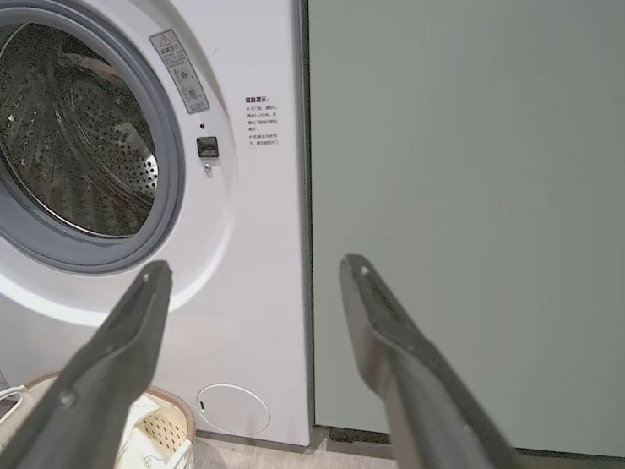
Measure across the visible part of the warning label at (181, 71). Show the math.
True size ≈ 8.3 cm
Endpoints: (161, 32), (201, 110)
Size in the image = sqrt((201 - 161)^2 + (110 - 32)^2) = 88 px
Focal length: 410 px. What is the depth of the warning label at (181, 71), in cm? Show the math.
Depth = focal length * true size / size in the image = 410 * 8.3 / 88 = 38.7 cm
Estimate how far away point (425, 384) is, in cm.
6.9
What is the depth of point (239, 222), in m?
0.46
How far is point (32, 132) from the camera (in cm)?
66.7
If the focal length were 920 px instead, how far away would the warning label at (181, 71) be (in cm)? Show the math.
Depth = focal length * true size / size in the image = 920 * 8.3 / 88 = 86.8 cm
